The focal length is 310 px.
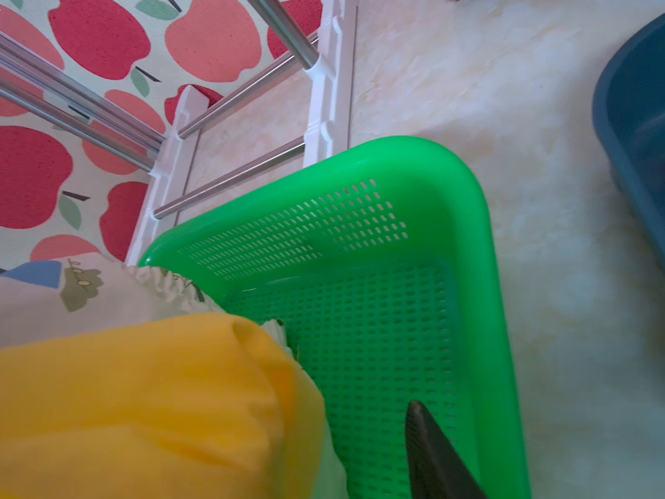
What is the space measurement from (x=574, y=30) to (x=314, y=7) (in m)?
0.39

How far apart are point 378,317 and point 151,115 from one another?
734 mm

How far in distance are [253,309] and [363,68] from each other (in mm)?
304

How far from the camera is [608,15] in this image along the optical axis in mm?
230

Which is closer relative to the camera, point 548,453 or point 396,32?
point 548,453

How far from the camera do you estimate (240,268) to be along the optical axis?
1.126 feet

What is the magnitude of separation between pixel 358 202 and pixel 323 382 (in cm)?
14.9

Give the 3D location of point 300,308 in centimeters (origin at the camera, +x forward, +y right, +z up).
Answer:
(31.6, -3.1, -5.6)

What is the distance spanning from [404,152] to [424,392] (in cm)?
15.5

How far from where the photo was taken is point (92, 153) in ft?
2.21

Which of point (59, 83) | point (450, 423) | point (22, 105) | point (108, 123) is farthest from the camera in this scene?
point (108, 123)

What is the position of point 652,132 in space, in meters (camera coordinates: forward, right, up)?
(0.186, 0.198, 0.067)

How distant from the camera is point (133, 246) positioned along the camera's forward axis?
0.55m

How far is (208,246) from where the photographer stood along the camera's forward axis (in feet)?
1.05

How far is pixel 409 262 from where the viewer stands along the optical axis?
26.1 centimetres

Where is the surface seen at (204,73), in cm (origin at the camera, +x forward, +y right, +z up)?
(61.8, -25.2, 32.5)

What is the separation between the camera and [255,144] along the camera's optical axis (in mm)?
491

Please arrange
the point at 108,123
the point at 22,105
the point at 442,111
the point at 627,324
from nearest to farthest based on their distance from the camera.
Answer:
the point at 627,324
the point at 442,111
the point at 22,105
the point at 108,123

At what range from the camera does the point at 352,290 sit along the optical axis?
11.26 inches

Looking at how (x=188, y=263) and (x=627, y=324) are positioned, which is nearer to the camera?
(x=627, y=324)

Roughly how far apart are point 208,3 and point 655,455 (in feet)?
2.26

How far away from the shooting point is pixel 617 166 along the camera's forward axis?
0.14 meters
